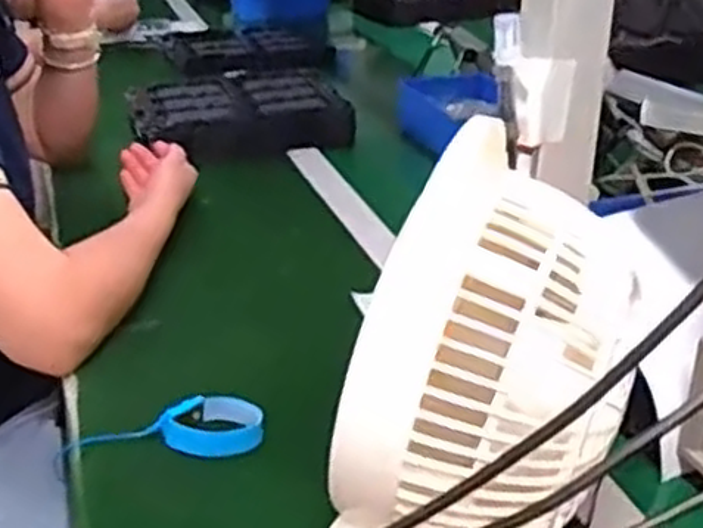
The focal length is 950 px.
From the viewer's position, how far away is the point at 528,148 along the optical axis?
23.26 inches

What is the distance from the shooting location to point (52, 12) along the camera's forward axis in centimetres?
97.1

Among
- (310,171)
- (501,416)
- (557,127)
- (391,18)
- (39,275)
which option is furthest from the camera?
(391,18)

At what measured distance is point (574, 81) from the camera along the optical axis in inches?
22.85

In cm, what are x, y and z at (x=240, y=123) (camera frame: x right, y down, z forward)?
(-14.5, -18.4, 123.9)

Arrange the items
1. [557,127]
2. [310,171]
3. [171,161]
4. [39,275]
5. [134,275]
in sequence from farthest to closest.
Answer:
[310,171], [171,161], [134,275], [39,275], [557,127]

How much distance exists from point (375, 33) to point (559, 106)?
5.157 ft

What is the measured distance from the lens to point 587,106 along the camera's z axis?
1.939 ft

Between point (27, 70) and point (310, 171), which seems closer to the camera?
point (27, 70)

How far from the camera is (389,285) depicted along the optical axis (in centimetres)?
45.6

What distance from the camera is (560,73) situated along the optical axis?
57.5cm

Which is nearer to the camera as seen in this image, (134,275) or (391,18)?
(134,275)

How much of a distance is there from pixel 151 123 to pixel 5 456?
1.565 ft

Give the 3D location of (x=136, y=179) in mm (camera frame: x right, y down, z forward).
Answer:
(-238, -94, 1045)

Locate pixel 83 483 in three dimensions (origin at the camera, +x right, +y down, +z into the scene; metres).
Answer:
(-0.177, 0.144, 0.623)

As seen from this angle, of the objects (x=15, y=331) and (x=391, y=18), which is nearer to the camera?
(x=15, y=331)

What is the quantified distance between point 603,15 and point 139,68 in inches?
61.18

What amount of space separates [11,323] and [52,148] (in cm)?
39.9

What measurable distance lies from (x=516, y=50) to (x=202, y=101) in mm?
759

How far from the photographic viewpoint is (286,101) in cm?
129.5

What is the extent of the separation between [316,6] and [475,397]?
1.719m

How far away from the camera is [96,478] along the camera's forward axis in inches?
24.31

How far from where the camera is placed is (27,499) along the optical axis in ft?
2.992
